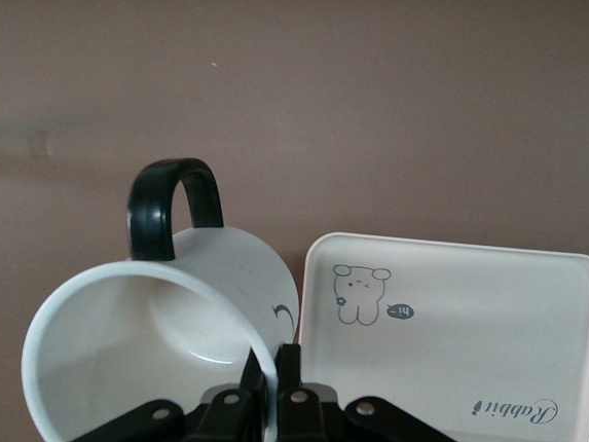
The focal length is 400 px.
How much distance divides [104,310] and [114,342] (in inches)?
0.74

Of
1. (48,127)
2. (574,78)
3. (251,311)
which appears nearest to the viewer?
(251,311)

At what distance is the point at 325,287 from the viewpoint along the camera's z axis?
42.1cm

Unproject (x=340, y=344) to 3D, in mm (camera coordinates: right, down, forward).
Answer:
(49, 131, 423)

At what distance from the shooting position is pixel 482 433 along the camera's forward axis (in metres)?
0.416

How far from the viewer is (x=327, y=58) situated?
409 mm

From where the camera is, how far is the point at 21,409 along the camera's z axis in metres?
0.464

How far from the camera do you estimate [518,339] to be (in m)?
0.406

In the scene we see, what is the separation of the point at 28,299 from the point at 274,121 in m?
0.345

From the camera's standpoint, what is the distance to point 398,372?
1.376 feet

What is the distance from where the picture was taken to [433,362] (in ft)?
1.365

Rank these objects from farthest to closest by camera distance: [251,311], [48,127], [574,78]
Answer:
1. [48,127]
2. [574,78]
3. [251,311]

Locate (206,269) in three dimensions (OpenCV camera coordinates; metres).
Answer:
(-0.031, 0.017, 0.142)

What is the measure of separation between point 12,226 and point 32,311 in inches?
3.92

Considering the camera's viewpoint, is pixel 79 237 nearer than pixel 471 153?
No

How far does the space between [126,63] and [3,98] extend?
14.8cm

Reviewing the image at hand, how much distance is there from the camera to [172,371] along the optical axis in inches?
8.24

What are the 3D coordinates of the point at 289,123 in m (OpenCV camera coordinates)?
(-0.005, -0.102, 0.417)

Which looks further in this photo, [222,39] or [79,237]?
[79,237]

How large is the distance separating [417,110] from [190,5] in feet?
0.864

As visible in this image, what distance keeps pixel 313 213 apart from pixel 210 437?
0.333 metres

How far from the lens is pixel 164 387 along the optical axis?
0.200m

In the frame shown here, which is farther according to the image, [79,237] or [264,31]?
[79,237]
